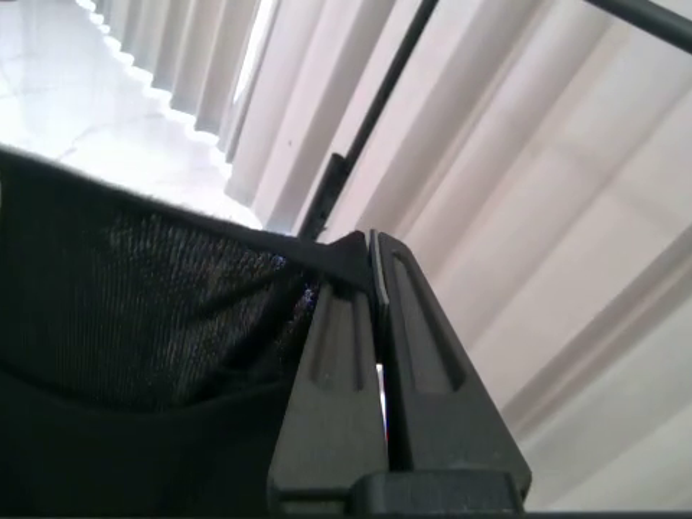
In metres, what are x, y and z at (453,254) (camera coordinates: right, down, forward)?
(0.285, -0.015, 1.256)

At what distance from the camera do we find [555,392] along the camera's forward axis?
1110 mm

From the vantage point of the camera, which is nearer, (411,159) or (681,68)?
(681,68)

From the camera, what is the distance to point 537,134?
1059 millimetres

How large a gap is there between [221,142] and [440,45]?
114.1 centimetres

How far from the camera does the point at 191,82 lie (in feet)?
6.810

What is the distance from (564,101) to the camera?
1009mm

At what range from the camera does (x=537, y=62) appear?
104.5cm

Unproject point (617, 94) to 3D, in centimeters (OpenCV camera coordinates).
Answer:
(53.8, -32.8, 93.2)

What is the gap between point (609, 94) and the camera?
942 mm

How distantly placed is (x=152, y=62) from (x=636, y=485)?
97.47 inches

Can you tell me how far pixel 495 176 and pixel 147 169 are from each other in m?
1.314

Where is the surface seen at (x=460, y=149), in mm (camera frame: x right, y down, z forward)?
(293, -285, 1207)

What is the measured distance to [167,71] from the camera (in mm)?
2173

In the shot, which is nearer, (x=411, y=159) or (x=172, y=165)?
(x=411, y=159)

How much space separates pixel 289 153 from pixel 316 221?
2.581ft

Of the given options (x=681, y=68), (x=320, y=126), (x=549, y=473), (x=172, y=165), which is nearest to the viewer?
(x=681, y=68)

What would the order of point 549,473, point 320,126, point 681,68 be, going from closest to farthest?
point 681,68 → point 549,473 → point 320,126

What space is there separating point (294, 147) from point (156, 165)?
0.632m

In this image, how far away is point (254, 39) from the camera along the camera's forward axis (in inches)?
68.72

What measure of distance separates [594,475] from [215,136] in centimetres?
183.1

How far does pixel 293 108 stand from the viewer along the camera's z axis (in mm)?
1563

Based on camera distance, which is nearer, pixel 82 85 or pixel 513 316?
pixel 513 316
